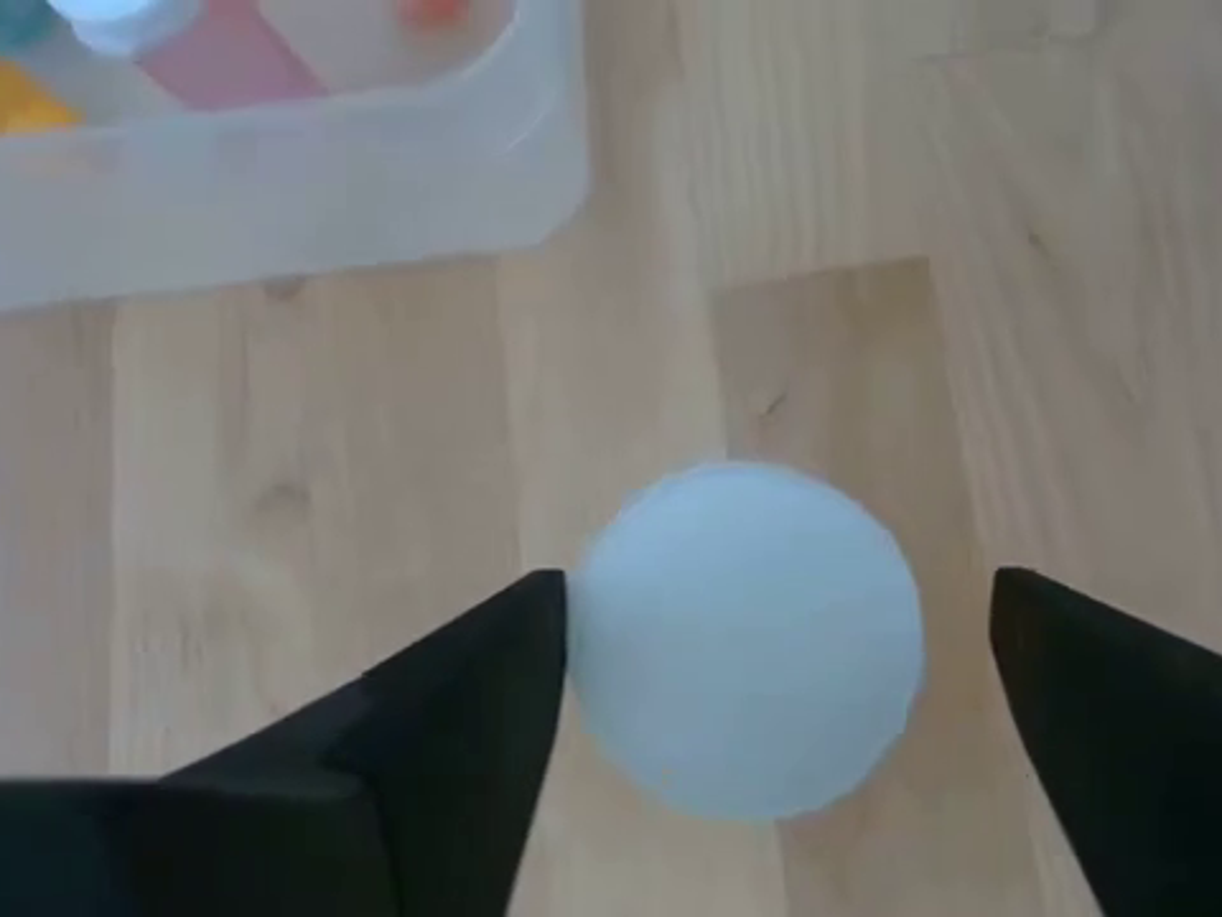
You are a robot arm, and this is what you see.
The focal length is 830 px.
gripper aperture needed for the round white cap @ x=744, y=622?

around 0.043 m

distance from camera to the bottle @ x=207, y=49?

around 0.140 m

